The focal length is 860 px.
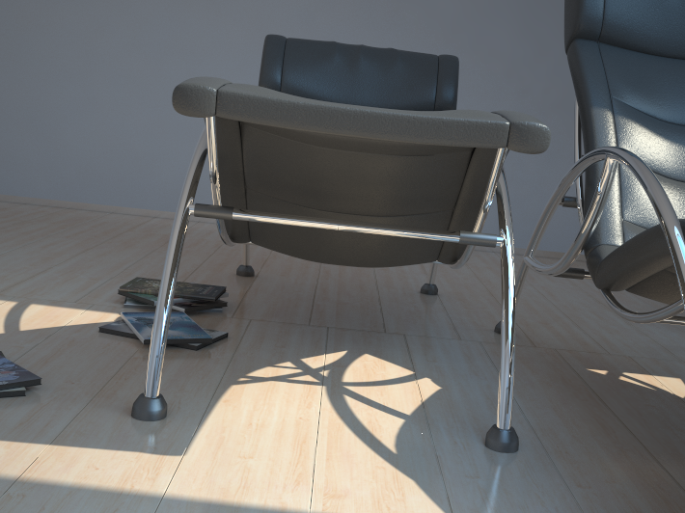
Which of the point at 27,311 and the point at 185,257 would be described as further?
the point at 185,257

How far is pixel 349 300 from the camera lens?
10.6 feet

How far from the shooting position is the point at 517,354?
8.75 feet

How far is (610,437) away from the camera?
6.46ft

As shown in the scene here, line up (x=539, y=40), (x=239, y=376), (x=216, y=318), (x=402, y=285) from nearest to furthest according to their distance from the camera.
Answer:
(x=239, y=376) < (x=216, y=318) < (x=402, y=285) < (x=539, y=40)

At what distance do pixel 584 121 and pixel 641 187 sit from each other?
0.84 feet

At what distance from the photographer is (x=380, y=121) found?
4.59 ft

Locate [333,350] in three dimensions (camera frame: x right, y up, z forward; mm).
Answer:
(-26, -276, 2503)

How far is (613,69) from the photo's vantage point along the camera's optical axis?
2.47 metres

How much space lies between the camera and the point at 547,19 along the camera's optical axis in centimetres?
487

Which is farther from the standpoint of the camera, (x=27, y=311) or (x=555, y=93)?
(x=555, y=93)

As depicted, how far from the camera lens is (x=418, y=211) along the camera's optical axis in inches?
87.8

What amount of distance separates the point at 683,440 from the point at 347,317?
1.26 meters

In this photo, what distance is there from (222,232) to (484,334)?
1.10 meters

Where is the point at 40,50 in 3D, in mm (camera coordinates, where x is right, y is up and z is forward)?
(-1693, 1154, 4918)

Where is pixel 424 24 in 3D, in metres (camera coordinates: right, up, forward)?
(0.46, 1.32, 4.87)

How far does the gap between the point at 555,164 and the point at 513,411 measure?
315 cm

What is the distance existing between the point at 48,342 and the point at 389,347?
0.97 m

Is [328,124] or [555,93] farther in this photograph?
[555,93]

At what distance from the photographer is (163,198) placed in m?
5.04

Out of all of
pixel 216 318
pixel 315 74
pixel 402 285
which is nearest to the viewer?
pixel 216 318

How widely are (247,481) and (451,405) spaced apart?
704 millimetres

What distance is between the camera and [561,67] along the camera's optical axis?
4.90 meters
